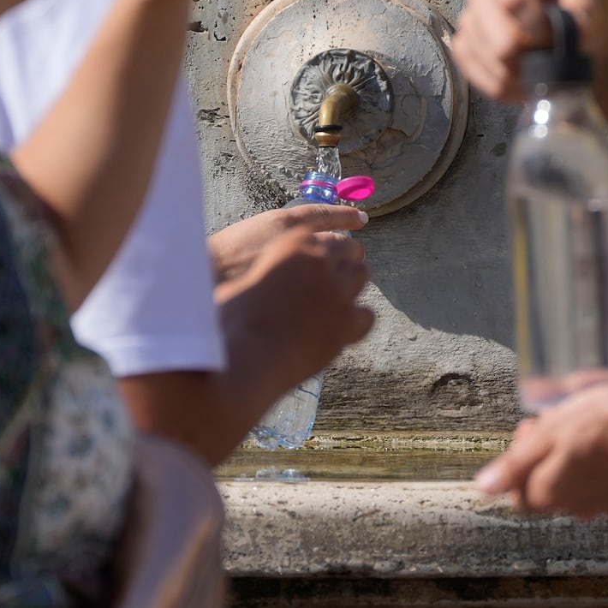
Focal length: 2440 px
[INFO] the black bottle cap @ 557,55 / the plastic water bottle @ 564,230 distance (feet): 0.4
